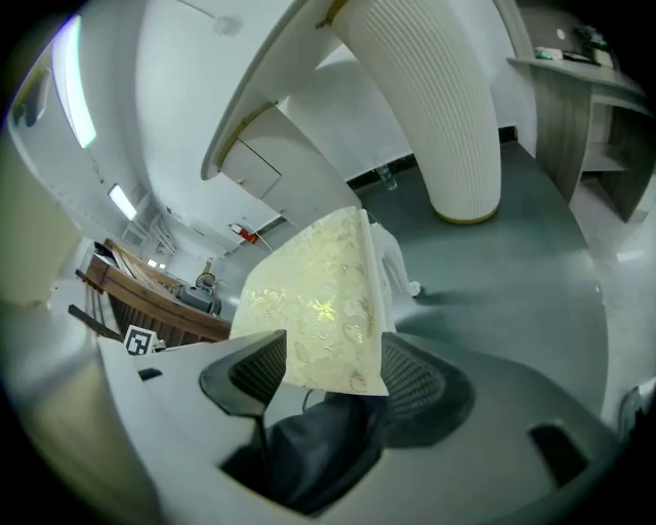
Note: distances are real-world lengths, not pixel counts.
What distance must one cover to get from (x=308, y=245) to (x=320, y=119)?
0.856 meters

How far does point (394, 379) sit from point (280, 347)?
6.9 cm

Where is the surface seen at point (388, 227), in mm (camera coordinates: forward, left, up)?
(703, -278, 154)

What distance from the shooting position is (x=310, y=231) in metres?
0.264

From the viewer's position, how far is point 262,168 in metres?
0.535

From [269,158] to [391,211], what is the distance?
1.980 ft

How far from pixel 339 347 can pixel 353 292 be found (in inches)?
2.08

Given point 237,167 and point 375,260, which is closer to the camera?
point 375,260

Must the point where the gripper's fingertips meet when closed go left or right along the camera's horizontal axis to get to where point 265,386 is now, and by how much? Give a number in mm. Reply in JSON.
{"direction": "left", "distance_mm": 28}

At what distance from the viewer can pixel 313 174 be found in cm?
62.3

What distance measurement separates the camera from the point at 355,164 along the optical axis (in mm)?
892

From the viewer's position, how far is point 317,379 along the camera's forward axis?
5.09 inches

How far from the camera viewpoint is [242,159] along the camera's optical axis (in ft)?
1.604

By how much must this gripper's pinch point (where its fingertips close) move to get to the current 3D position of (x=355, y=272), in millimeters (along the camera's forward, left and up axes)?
(57, -33, 39)

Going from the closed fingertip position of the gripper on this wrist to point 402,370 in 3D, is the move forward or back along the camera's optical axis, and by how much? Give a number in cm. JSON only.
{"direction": "back", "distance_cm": 4.2}

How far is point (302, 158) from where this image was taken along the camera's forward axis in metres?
0.570

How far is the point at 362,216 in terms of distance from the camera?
0.224 m

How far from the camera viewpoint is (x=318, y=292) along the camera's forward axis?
0.172m

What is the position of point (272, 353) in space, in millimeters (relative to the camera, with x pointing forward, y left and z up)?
(75, 32, -52)

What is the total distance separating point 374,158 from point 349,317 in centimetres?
99.4

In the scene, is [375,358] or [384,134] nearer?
[375,358]

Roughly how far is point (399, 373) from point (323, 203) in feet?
2.365

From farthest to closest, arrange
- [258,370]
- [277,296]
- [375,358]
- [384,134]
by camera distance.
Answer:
[384,134] → [277,296] → [375,358] → [258,370]

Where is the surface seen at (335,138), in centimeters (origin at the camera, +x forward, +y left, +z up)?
(76.4, -3.0, 69.7)

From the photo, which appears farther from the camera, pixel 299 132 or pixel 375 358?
pixel 299 132

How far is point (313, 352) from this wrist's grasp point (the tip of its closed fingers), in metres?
0.053

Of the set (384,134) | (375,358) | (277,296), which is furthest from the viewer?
(384,134)
